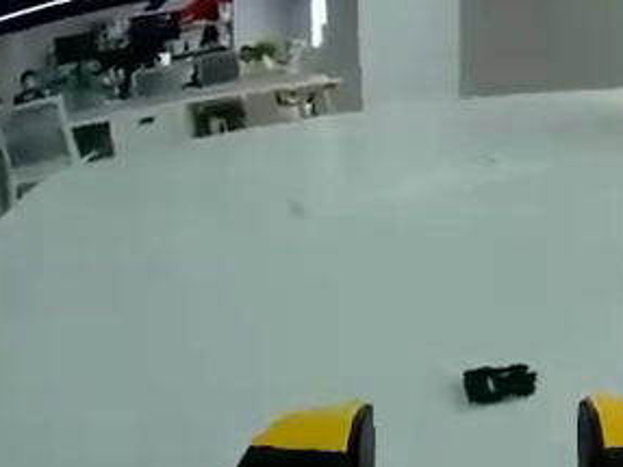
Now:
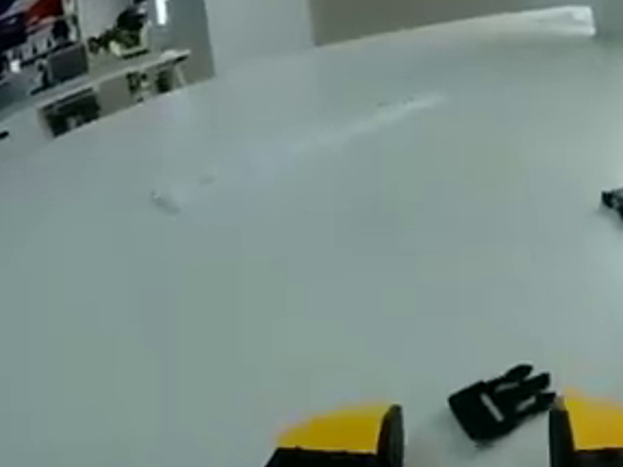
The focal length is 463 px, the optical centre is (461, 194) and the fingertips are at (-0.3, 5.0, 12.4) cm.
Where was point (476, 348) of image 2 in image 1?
[497, 349]
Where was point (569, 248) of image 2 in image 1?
[597, 303]
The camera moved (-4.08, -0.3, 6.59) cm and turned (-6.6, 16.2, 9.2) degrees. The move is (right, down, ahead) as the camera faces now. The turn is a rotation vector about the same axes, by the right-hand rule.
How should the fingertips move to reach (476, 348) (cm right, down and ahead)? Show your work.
Match in image 1: (497, 349)
Lens distortion: small
With the camera's turn undone = (497, 349) rotated by (6.6, -16.2, -9.2) degrees = (386, 296)
Disparity in x = 386 - 476 = -90 px
Pixels from centre = 386 - 461 = -75 px
Depth = (focal length × move right - pixels from centre × move ahead) / disparity = (463 × (-4.08) - (-75) × 6.59) / (-90) = (-1889.04 - (-494.25)) / (-90) = -1394.79 / (-90) = 15.5 cm
Right of the camera ≈ 0.5 cm
Down from the camera ≈ 5.4 cm
From the fingertips = (right, down, depth) - fingertips = (0.5, 5.4, 15.5) - (-0.3, 5.0, 12.4) = (0.8, 0.4, 3.1) cm
If I closed now, would that point be between the fingertips? no
